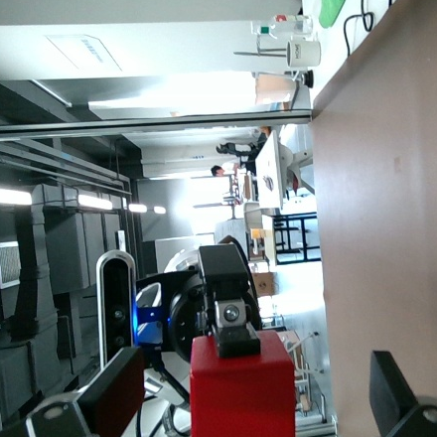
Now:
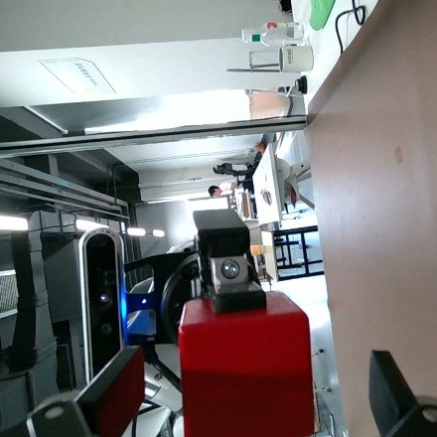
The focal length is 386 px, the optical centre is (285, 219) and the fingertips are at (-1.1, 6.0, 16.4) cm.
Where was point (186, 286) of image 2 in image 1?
[191, 309]
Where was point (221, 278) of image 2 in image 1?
[224, 321]
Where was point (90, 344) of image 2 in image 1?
[106, 353]
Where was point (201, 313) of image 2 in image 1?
[206, 355]
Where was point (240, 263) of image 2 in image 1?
[240, 308]
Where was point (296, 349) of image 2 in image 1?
[284, 393]
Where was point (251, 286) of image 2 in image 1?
[248, 329]
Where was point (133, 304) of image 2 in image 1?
[142, 316]
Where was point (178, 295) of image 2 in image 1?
[184, 315]
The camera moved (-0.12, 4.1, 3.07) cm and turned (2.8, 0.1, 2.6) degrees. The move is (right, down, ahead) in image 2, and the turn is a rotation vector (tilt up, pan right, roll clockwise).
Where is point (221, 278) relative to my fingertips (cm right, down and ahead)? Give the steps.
Match in image 1: (224, 321)
Lens distortion: small
Without the rotation = (224, 321) rotated by (-2.8, -0.1, -2.6) degrees = (228, 344)
Shift in y = 344 − 278 = 66 px
Pixels from centre = 344 − 219 = 125 px
Depth = (focal length × move down − pixels from centre × move ahead) ÷ shift = (386 × 4.1 − 125 × 3.07) ÷ 66 = (1582.6 − 383.75) ÷ 66 = 1198.85 ÷ 66 = 18.2 cm
Right of the camera = (x − centre x) × depth ÷ focal length = (221 − 285) × 18.2 ÷ 386 = -3.0 cm
Down from the camera = (y − centre y) × depth ÷ focal length = (278 − 219) × 18.2 ÷ 386 = 2.8 cm
From the fingertips = (right, down, depth) − fingertips = (-3.0, 2.8, 18.2) − (-1.1, 6.0, 16.4) = (-1.9, -3.2, 1.8) cm
Is that point where the fingertips would close? no
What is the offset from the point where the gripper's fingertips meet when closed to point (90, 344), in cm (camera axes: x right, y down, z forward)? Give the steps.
Match in image 1: (106, 353)
Lens distortion: small
Without the rotation = (106, 353) rotated by (-2.8, -0.1, -2.6) degrees = (109, 383)
Shift in y = 383 − 344 = 39 px
Pixels from centre = 383 − 219 = 164 px
Depth = (focal length × move down − pixels from centre × move ahead) ÷ shift = (386 × 4.1 − 164 × 3.07) ÷ 39 = (1582.6 − 503.48) ÷ 39 = 1079.12 ÷ 39 = 27.7 cm
Right of the camera ≈ -14.1 cm
Down from the camera ≈ 9.1 cm
From the fingertips = (right, down, depth) − fingertips = (-14.1, 9.1, 27.7) − (-1.1, 6.0, 16.4) = (-13.0, 3.1, 11.3) cm
Is that point where the fingertips would close? no
